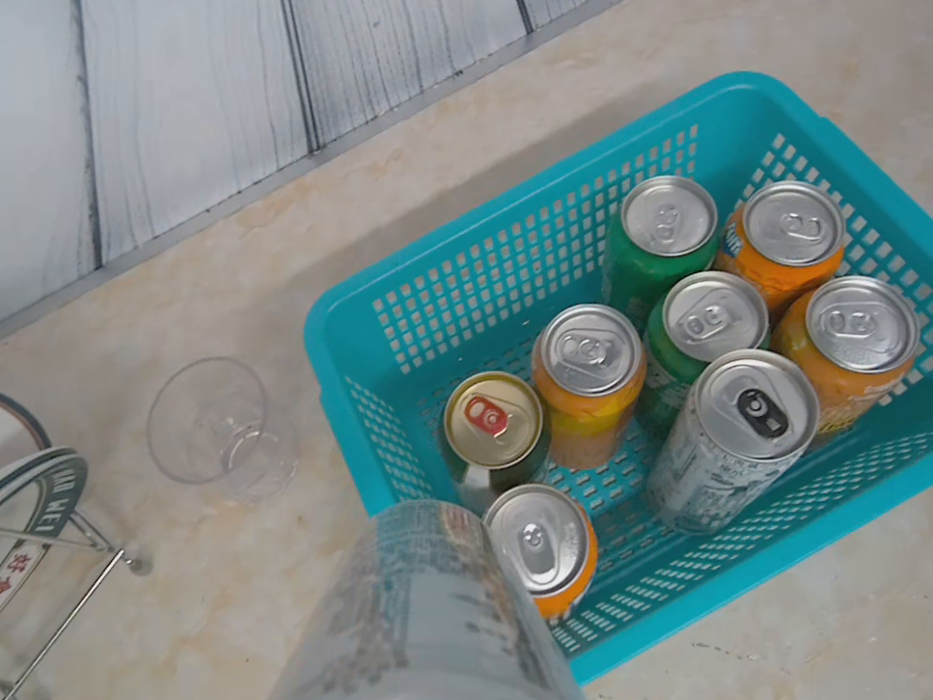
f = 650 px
To get to the gold-topped can at <497, 436>, must the slim can at <742, 433> move right or left in the picture? Left
To bring the gold-topped can at <497, 436> over to the orange can at <786, 236>, does the robot need to move it down or up in the image? Up
If the orange can at <786, 236> were picked up and set down at the gold-topped can at <497, 436>, which way would it have moved across the image: left or right? Left
Is the gold-topped can at <497, 436> too wide for fingers limited to a 5 inches opening? No
